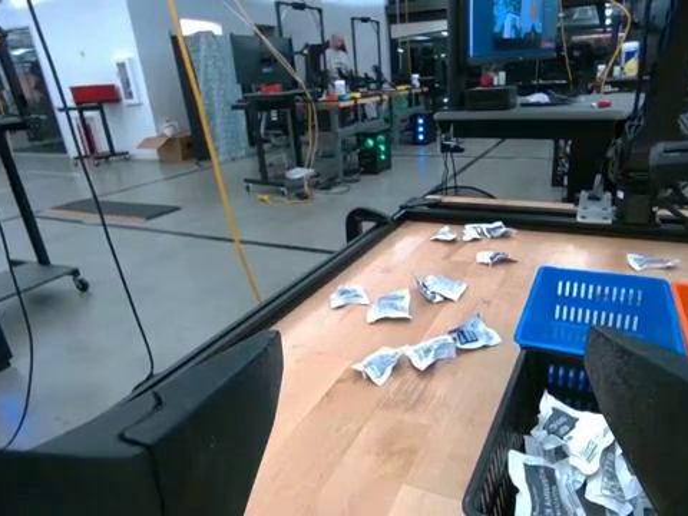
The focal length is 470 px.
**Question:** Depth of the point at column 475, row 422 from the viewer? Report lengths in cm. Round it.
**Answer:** The point at column 475, row 422 sits about 34 cm away.

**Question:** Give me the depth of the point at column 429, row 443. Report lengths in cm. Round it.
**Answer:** Depth: 32 cm.

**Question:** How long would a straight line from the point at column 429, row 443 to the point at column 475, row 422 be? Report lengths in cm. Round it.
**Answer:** It comes to 4 cm.

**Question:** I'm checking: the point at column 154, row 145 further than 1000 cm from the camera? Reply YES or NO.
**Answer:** NO

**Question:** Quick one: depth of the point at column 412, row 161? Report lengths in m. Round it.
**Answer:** Around 4.90 m.

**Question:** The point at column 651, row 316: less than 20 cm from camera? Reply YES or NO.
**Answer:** NO

